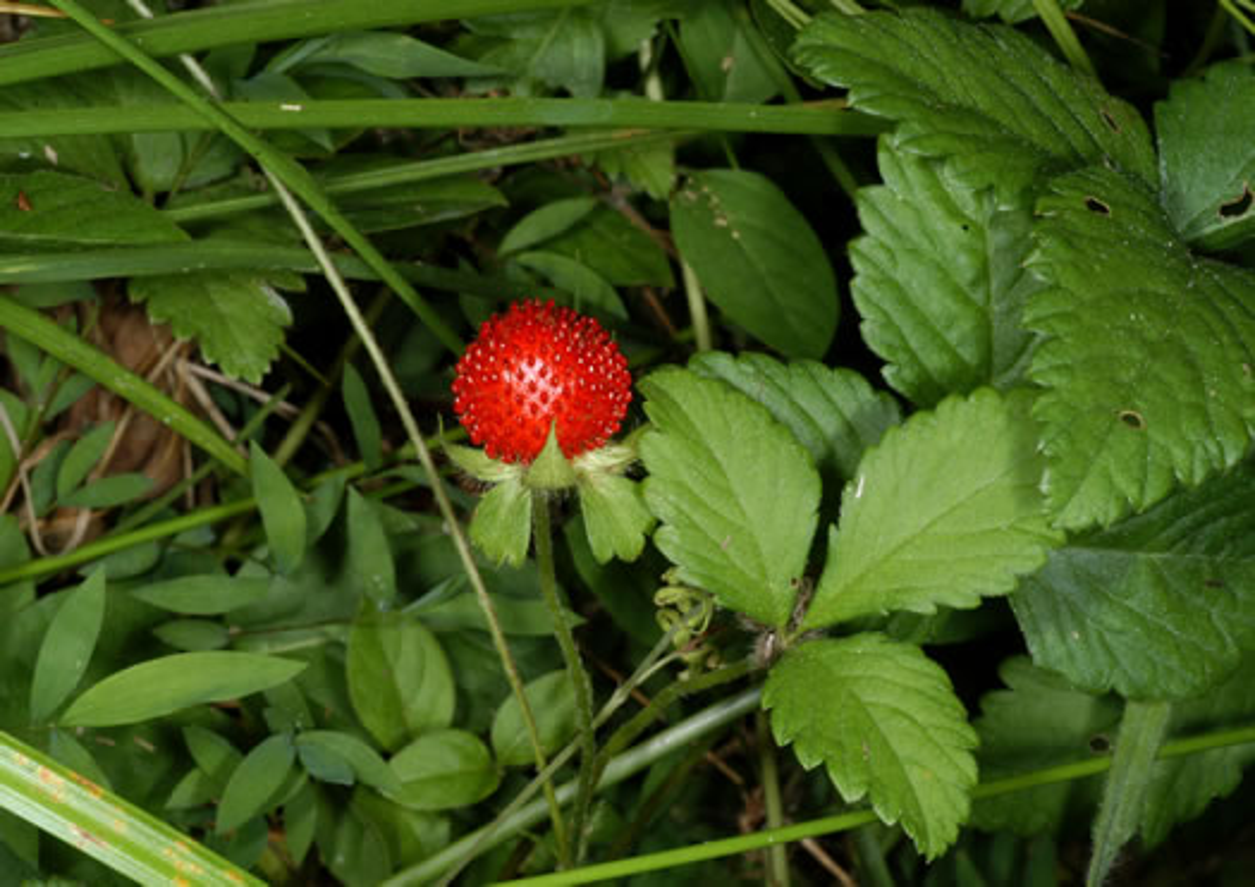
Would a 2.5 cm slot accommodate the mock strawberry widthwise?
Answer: yes
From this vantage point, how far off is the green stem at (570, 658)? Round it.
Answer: 16 cm
